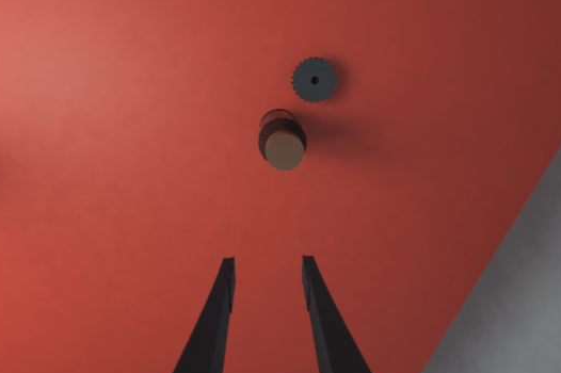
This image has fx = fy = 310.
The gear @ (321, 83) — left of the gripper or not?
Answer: No
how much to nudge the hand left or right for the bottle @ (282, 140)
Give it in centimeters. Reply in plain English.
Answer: It's 1 cm right.
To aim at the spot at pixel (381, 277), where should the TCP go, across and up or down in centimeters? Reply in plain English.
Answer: About 14 cm right and 15 cm down.
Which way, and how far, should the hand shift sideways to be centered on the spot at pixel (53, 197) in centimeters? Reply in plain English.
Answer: Just about 24 cm left.
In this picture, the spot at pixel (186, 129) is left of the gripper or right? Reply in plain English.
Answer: Confirmed: left.
